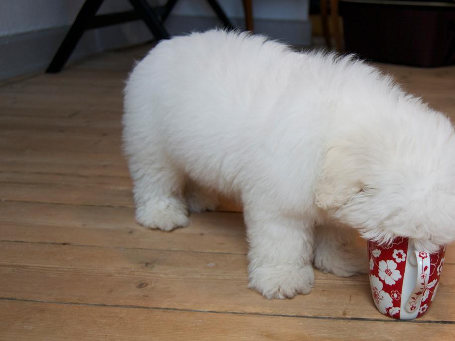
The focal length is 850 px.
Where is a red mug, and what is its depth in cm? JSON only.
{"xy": [403, 278], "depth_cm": 96.7}
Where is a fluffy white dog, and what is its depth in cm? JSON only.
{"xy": [294, 155], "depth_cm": 96.8}
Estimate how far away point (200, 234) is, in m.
1.221
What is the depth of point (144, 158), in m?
1.195
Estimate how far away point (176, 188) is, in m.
1.236
